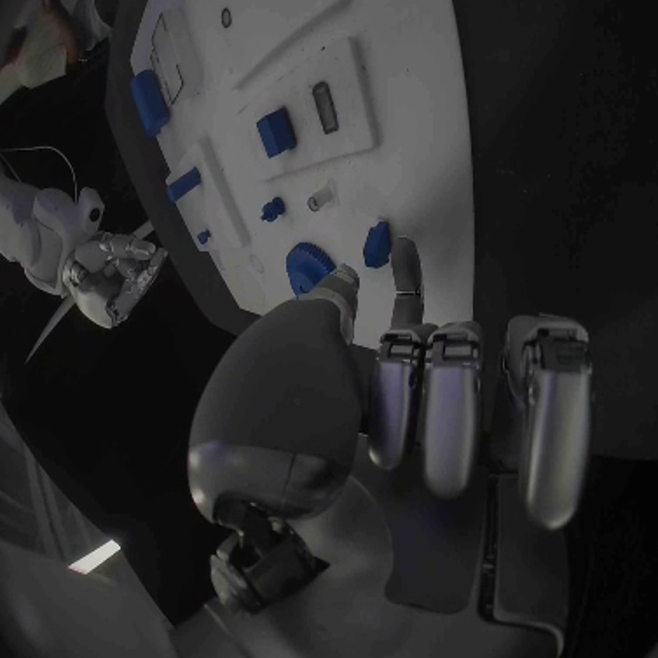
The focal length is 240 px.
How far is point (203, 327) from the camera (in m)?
1.343
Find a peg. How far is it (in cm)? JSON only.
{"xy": [379, 245], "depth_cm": 14.7}
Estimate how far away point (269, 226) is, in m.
0.225
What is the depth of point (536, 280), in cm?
12.8
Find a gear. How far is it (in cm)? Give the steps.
Position in the image: (306, 262)
Edge pixels: (289, 279), (324, 249)
Size in pixels = √((324 - 289)² + (279 - 249)²) = 46 px
Real size ≈ 4.3 cm
Depth = focal length × real size / size in pixels = 240 × 4.3 / 46 = 22.4 cm
